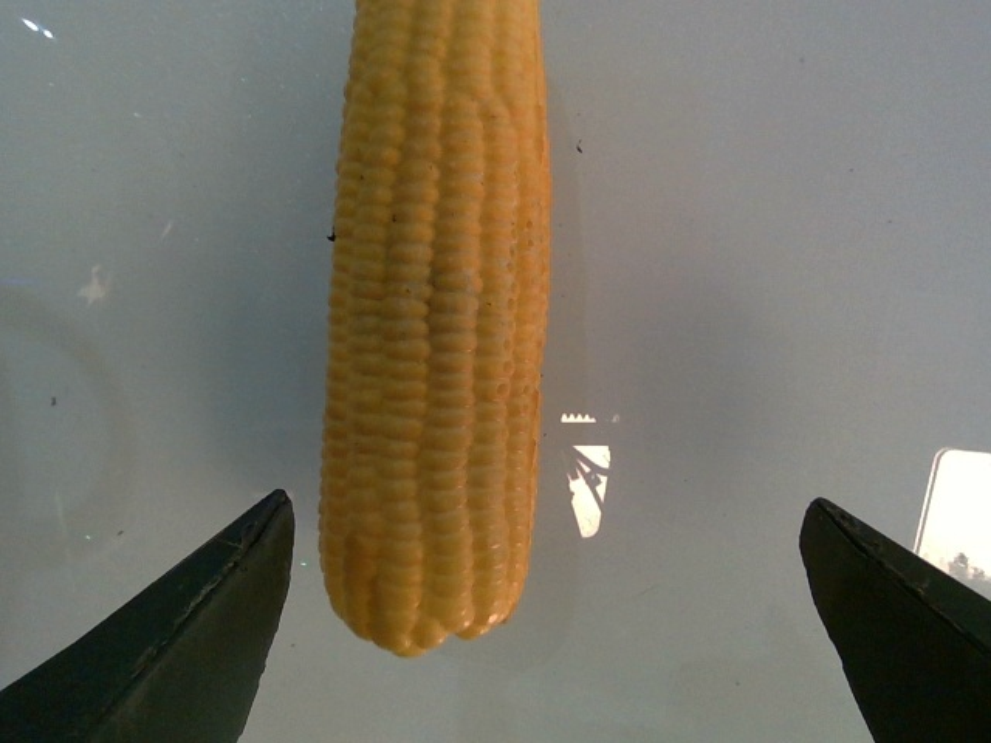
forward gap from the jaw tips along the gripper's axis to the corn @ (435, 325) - 3cm
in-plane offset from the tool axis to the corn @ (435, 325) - left: 2cm / up: 2cm
